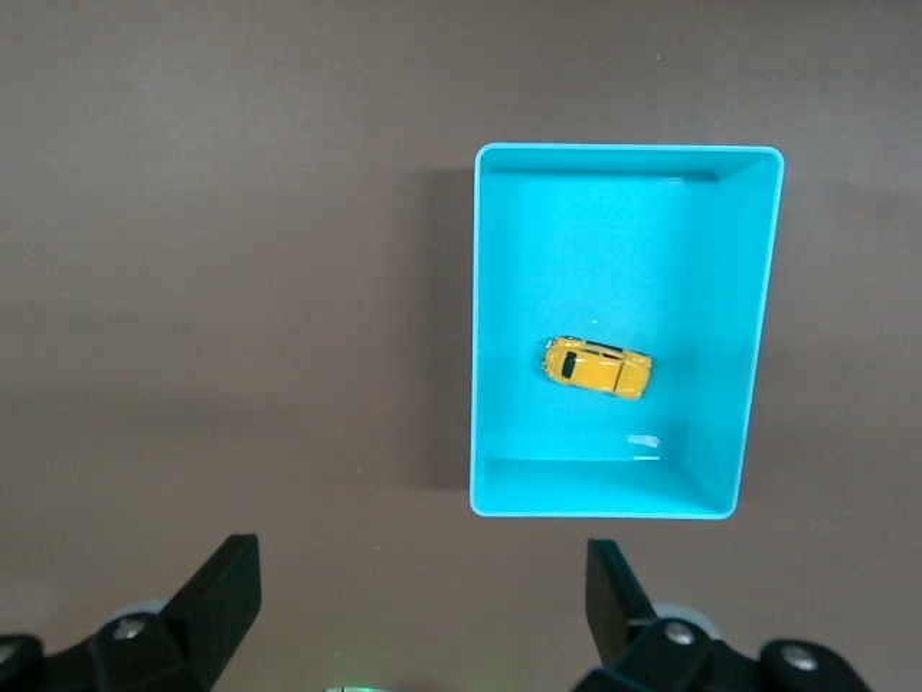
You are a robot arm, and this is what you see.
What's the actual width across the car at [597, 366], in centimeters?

Roughly 4.5 cm.

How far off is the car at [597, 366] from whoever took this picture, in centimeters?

Depth: 53.2 cm.

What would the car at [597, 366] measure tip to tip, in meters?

I'd say 0.103 m.

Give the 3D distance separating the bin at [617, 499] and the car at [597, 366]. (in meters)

Close to 0.123 m.

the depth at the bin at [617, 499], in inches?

It's about 20.0 in away.

